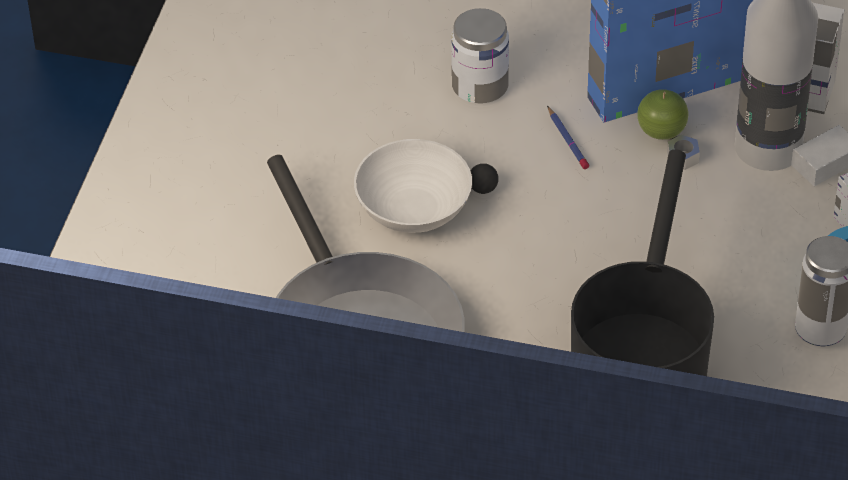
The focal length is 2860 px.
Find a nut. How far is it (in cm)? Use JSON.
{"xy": [686, 146], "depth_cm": 370.5}
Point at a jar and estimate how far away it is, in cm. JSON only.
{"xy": [823, 292], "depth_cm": 340.8}
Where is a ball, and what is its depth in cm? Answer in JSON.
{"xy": [484, 178], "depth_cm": 363.8}
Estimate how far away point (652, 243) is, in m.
3.473
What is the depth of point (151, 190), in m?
3.679
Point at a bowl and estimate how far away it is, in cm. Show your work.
Location: (413, 185)
Edges: (354, 186), (471, 186)
Size in the image = 471 - 354 = 117 px
Actual size ≈ 14.8 cm
Depth = focal length · actual size / size in the image = 2860 · 14.8 / 117 = 361.8 cm
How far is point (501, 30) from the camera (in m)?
3.708
